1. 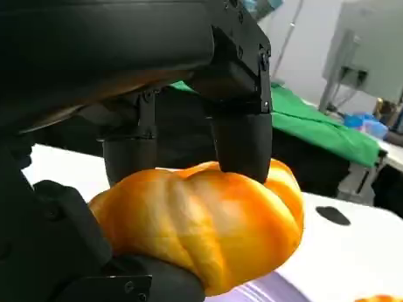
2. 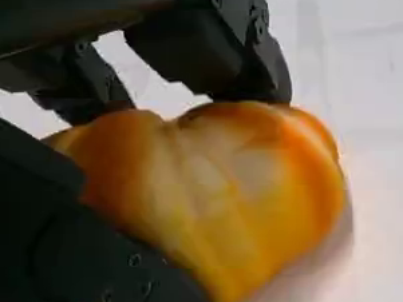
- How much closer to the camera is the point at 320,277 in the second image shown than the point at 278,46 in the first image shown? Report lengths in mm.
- 1915mm.
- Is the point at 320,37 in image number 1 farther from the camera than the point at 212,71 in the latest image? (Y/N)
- Y.
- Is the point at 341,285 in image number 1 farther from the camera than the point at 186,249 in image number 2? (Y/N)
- Y.
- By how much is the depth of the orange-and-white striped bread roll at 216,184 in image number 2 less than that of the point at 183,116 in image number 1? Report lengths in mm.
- 598mm.
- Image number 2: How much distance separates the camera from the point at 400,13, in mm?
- Approximately 287mm.
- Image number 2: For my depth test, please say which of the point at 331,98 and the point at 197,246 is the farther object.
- The point at 331,98.
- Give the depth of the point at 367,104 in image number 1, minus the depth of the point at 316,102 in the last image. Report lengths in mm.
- 1758mm.
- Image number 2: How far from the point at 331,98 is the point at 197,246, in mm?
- Approximately 133mm.
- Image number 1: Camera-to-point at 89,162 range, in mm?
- Approximately 458mm.
